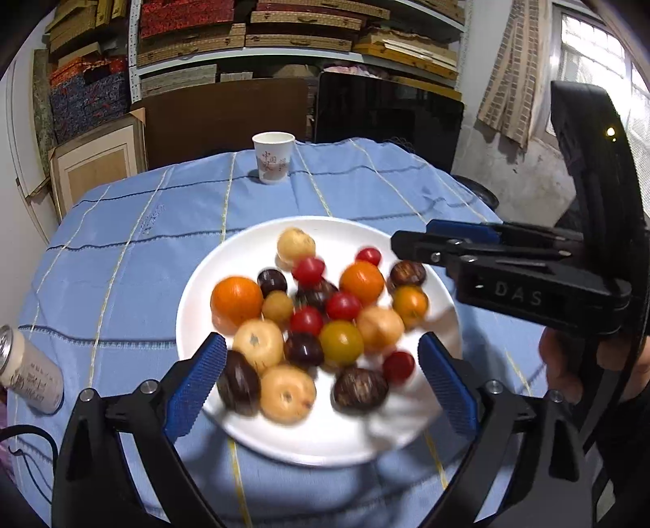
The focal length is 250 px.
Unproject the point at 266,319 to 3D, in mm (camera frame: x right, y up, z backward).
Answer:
(-44, -42, -197)

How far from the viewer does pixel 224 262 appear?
9.61 inches

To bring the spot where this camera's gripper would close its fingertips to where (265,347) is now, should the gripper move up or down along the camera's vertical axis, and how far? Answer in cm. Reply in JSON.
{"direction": "down", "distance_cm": 2.3}

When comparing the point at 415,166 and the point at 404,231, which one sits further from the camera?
the point at 415,166

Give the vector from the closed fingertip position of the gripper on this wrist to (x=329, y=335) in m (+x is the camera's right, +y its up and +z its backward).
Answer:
(0.007, -0.017, -0.055)

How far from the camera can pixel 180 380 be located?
0.072 metres

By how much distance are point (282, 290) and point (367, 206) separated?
240 millimetres

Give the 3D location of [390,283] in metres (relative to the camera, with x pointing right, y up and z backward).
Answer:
(0.075, -0.017, -0.261)

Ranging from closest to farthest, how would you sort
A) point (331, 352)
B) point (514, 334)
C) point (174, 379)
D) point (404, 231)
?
1. point (174, 379)
2. point (404, 231)
3. point (331, 352)
4. point (514, 334)

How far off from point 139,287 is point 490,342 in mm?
412

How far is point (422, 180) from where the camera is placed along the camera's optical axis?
1.609ft

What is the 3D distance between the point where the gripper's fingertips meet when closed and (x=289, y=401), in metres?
0.061

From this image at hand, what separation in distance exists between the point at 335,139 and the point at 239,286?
1202mm

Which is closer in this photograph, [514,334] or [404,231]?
[404,231]

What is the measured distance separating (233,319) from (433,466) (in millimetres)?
210

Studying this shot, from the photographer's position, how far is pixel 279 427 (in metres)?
0.154

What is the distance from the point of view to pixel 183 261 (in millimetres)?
276

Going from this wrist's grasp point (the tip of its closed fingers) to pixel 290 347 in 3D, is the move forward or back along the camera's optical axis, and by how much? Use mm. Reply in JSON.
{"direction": "forward", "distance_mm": 38}

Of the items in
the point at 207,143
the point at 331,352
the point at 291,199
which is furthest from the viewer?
the point at 207,143

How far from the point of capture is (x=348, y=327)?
19.0 cm

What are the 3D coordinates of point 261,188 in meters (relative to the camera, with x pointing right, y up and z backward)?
(-0.105, 0.138, -0.413)

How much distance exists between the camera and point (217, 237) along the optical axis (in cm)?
31.3

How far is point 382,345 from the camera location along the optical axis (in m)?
0.198

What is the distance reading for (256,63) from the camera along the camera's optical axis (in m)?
0.910

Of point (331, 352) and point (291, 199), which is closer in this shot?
point (331, 352)

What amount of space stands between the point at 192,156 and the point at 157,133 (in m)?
0.231

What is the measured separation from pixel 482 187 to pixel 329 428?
1.691 meters
